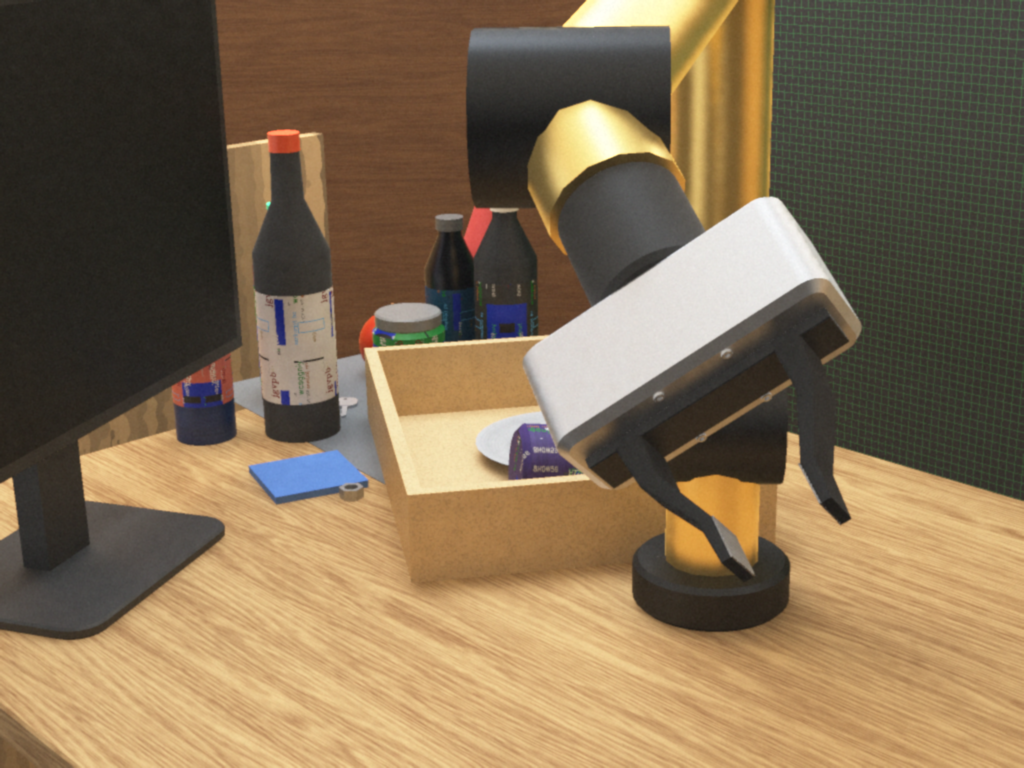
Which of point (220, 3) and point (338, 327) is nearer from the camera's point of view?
point (220, 3)

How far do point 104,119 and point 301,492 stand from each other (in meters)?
0.37

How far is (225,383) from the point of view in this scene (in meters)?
1.51

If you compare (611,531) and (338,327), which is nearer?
(611,531)

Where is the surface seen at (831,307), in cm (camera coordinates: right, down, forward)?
(13.3, -3.2, 64.1)

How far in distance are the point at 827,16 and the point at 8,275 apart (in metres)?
1.00

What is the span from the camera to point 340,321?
423.6 centimetres

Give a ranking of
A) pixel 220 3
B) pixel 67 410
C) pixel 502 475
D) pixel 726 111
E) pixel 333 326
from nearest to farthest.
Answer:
pixel 726 111, pixel 67 410, pixel 502 475, pixel 333 326, pixel 220 3

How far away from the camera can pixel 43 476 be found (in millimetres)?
1206

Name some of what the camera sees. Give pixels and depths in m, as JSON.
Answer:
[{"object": "key", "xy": [347, 405], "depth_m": 1.614}, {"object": "tile", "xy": [306, 476], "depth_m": 1.415}]

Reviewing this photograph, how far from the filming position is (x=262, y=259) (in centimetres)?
146.9

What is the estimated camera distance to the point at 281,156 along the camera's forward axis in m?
1.45

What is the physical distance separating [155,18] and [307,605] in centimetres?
50.5

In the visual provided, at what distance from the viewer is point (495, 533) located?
3.977 feet

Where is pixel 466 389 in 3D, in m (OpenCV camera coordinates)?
(-0.047, 0.006, 1.584)

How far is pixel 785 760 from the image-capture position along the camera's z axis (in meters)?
0.96

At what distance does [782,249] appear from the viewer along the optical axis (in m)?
0.64
